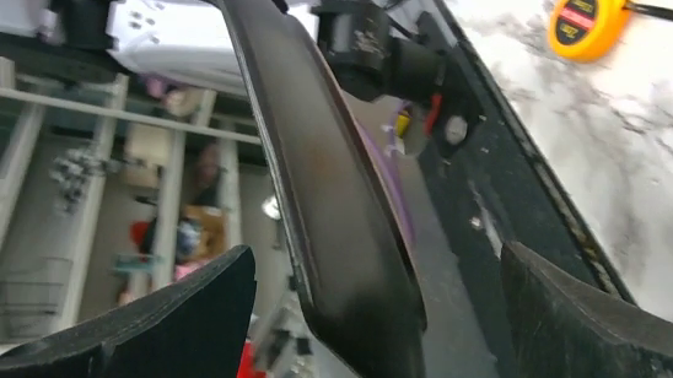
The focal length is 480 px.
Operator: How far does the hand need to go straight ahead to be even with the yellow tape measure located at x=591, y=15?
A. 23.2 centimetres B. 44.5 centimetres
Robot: A
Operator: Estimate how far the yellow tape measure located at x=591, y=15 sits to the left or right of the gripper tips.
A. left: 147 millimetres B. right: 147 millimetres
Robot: B
